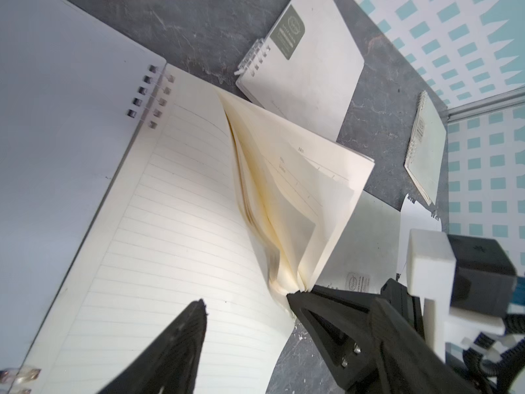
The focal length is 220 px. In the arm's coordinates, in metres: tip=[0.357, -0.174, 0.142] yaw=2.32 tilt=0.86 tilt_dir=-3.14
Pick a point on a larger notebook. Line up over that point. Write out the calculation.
Larger notebook: at (231, 200)
Where the gripper would land: (194, 267)
Gap right in the picture ≈ 0.033 m
Gap up in the picture ≈ 0.057 m
Picture right, in the arm's axes = (cos(yaw), sin(yaw)) = (cos(2.32), sin(2.32)) = (-0.681, 0.732)
Picture up, in the arm's axes = (-sin(yaw), cos(yaw)) = (-0.732, -0.681)
Move = gap right × picture right + gap up × picture up = 0.033 × (-0.681, 0.732) + 0.057 × (-0.732, -0.681) = (-0.064, -0.015) m
Goal = tip + move = (0.357, -0.174) + (-0.064, -0.015) = (0.293, -0.189) m
Length of the move = √((-0.064)² + (-0.015)²) = 0.066 m
Lined up to begin with (within 0.02 m)? 0.066 ≥ 0.02, so no
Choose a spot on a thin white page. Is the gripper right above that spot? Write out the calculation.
Thin white page: at (166, 252)
Where the gripper would land: (194, 267)
Gap right in the picture ≈ -0.023 m
Gap up in the picture ≈ 0.015 m
Picture right, in the arm's axes = (cos(yaw), sin(yaw)) = (cos(2.32), sin(2.32)) = (-0.681, 0.732)
Picture up, in the arm's axes = (-sin(yaw), cos(yaw)) = (-0.732, -0.681)
Move = gap right × picture right + gap up × picture up = -0.023 × (-0.681, 0.732) + 0.015 × (-0.732, -0.681) = (0.005, -0.027) m
Goal = tip + move = (0.357, -0.174) + (0.005, -0.027) = (0.362, -0.201) m
Length of the move = √(0.005² + (-0.027)²) = 0.027 m
Lined up (within 0.02 m)? 0.027 ≥ 0.02, so no
